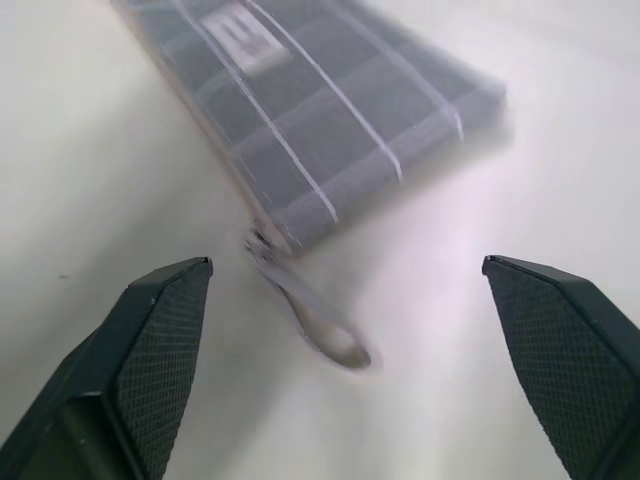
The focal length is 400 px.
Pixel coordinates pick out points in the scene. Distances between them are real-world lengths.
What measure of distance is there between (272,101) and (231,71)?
35 millimetres

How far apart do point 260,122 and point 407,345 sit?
0.12 m

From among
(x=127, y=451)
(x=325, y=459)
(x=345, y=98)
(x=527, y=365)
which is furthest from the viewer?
(x=345, y=98)

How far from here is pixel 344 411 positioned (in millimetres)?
139

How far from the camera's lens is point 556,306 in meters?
0.07

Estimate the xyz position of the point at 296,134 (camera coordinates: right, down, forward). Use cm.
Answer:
(-0.8, -4.8, 18.0)

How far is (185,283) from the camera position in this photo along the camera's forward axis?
3.24 inches

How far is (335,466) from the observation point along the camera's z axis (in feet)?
0.43

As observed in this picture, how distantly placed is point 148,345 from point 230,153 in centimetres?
13.0

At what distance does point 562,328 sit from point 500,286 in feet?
0.08

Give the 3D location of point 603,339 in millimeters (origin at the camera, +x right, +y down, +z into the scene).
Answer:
(45, 16, 62)

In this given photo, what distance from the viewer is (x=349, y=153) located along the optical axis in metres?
0.17

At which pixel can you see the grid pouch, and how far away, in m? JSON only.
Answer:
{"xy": [330, 111], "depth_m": 0.185}

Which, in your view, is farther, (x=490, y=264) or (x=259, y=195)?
(x=259, y=195)

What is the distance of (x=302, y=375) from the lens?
0.14 metres

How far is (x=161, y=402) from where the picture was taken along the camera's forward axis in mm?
68

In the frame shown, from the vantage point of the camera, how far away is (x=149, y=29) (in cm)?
23.4

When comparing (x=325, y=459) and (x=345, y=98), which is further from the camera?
(x=345, y=98)
